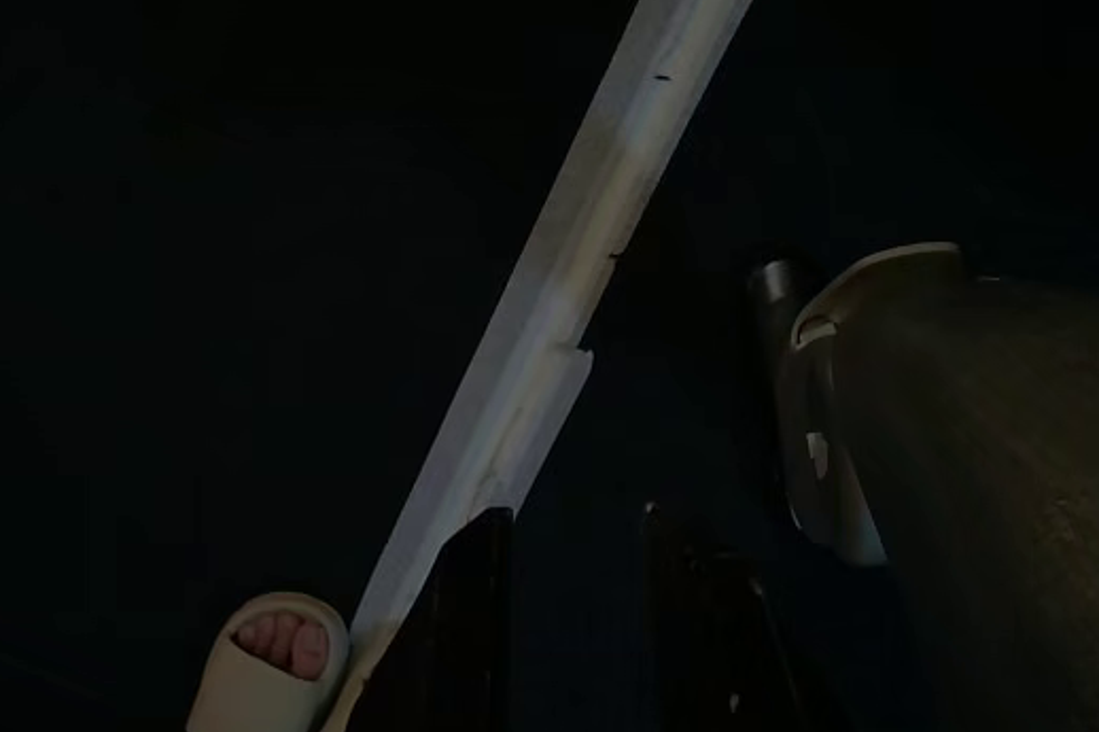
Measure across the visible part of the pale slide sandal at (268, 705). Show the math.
True span ≈ 9.5 cm
Edges: (204, 674), (309, 726)
Span in pixels = √((309 − 204)² + (726 − 674)²) = 117 px
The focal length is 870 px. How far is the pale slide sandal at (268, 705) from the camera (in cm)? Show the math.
Depth = focal length × true span ÷ span in pixels = 870 × 9.5 ÷ 117 = 70.6 cm
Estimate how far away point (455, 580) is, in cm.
8.7
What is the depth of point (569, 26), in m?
0.555
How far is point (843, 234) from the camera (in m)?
0.573
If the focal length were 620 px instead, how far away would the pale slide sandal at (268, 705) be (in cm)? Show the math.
Depth = focal length × true span ÷ span in pixels = 620 × 9.5 ÷ 117 = 50.3 cm
